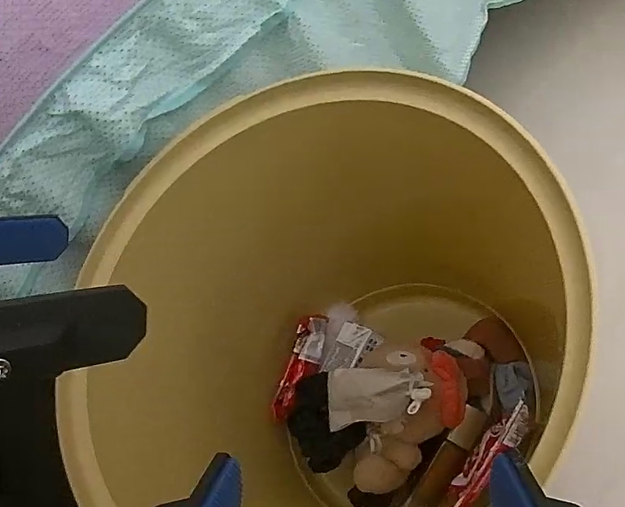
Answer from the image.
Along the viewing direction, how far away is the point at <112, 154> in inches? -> 11.3
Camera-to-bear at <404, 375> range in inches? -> 13.9
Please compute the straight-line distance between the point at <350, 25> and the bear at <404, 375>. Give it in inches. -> 11.0
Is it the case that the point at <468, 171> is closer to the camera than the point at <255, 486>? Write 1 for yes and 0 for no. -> 1
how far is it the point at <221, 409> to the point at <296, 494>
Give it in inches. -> 4.0
